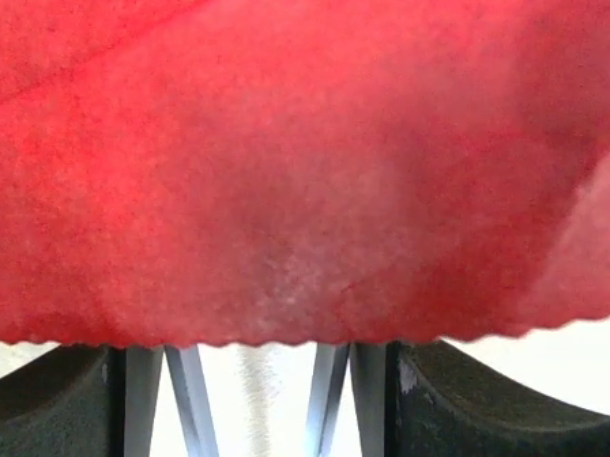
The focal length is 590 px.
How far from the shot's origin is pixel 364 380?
0.404ft

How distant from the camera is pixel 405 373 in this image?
9.1 centimetres

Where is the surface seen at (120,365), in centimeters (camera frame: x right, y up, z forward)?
(-3.1, -2.3, 9.6)

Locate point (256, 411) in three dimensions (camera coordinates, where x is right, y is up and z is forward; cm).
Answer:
(-1.5, -5.7, 18.2)

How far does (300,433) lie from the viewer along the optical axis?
0.182 metres

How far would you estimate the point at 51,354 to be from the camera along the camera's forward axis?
0.094m

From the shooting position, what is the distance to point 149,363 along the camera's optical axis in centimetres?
11.8

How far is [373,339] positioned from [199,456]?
0.240 feet

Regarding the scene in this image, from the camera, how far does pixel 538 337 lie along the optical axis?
0.537 feet

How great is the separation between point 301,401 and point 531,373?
66 mm

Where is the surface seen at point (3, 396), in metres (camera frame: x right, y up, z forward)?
(-0.040, -0.022, 0.074)

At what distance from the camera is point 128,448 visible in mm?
100

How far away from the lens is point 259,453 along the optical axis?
187 millimetres

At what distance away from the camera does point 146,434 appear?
0.118m
